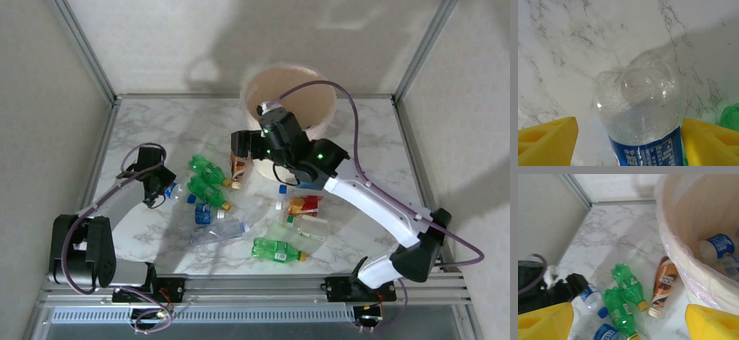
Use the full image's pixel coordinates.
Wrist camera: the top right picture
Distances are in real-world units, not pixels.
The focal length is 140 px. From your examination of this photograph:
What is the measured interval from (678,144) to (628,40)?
9.7 centimetres

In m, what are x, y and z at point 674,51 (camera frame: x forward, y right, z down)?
(0.145, 0.050, -0.033)

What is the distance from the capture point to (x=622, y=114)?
132 millimetres

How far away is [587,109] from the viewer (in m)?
0.13

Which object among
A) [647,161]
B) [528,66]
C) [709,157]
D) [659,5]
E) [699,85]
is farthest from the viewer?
[699,85]

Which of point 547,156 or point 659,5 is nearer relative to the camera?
point 547,156

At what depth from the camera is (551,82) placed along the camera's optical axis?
0.12 metres

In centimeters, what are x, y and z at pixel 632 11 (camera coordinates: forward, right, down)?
(12.8, 0.5, -6.8)

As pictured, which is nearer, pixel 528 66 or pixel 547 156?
pixel 547 156

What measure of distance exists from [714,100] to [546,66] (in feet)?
0.62

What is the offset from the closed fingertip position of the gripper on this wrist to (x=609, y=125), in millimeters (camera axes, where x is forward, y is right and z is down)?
(35, -19, 12)

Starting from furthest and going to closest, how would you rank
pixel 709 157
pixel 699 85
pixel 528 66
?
pixel 699 85 → pixel 528 66 → pixel 709 157

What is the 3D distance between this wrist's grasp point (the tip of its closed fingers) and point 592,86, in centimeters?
5.4

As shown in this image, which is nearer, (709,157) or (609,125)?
(709,157)

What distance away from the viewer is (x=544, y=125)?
3.06 inches

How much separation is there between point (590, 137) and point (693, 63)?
0.14 meters

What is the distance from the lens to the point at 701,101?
0.534ft

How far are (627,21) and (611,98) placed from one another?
7.6cm

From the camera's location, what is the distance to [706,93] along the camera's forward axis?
163mm

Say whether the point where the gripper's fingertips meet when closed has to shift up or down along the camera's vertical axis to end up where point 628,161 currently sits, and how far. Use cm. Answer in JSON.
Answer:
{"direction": "down", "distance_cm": 2.2}

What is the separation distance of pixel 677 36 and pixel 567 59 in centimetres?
11.3

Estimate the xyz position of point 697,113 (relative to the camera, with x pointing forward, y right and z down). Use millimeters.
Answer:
(163, 84, 37)

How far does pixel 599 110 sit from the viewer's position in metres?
0.13

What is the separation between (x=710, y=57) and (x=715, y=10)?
0.05 m

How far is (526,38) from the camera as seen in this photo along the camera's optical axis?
0.11m

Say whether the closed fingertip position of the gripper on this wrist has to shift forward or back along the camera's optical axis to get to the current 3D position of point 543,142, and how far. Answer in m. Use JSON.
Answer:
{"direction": "back", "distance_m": 0.034}

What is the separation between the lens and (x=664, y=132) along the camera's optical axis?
86 millimetres
